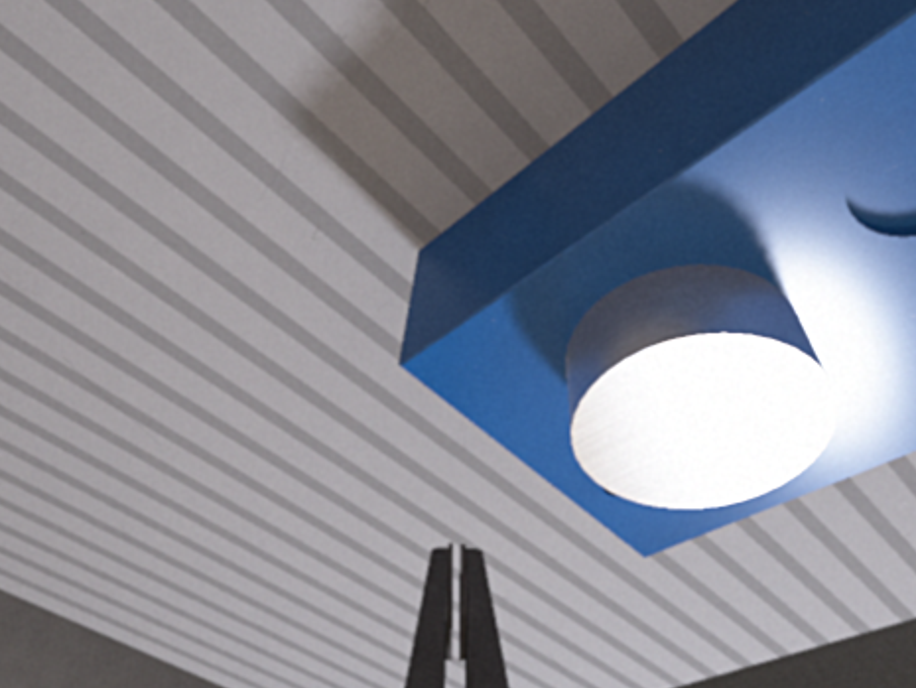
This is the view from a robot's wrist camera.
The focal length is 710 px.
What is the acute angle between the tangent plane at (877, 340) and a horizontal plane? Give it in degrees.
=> approx. 0°
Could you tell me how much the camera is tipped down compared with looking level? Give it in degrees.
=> approx. 49°
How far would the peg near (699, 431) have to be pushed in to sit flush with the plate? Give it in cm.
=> approx. 2.0 cm
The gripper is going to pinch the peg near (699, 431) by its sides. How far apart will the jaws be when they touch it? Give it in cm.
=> approx. 4.8 cm
